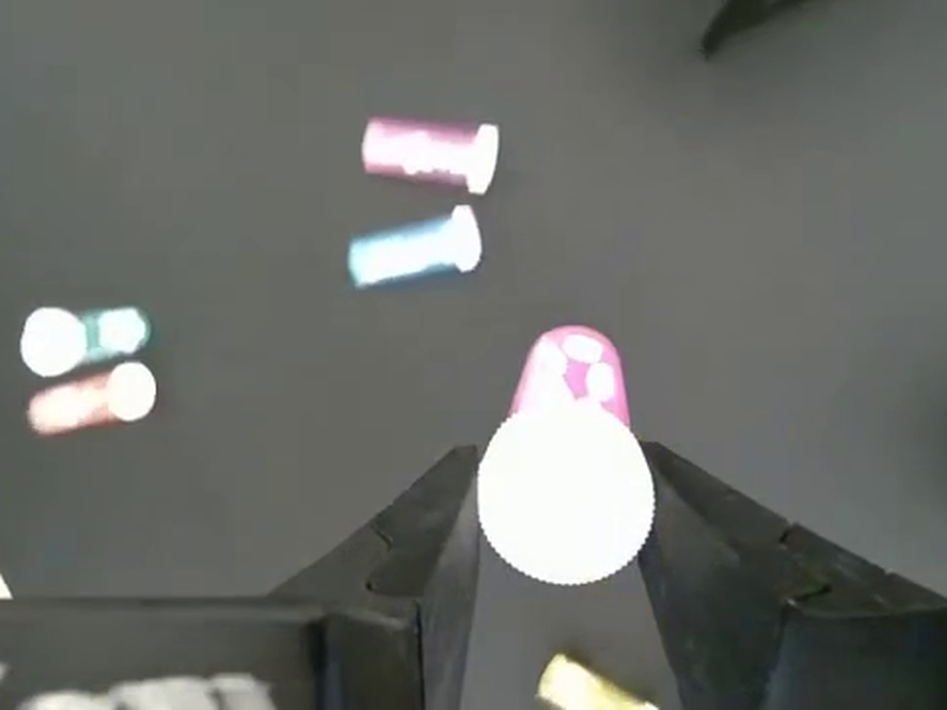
If the arm drove the camera straight at either of the pink bottle at <419, 150> or the white cap at <563, 466> at the same speed, which would leave less time to stop before impact? Return JSON. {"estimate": "the white cap"}
At a constant speed, which of the pink bottle at <419, 150> or the white cap at <563, 466> would the camera reach sooner if heading straight for it? Return JSON. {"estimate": "the white cap"}
If the white cap at <563, 466> were pushed sideways until it fit snugly against the pink bottle at <419, 150>, which way would it travel in the photo, right or left? Return JSON. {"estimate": "left"}
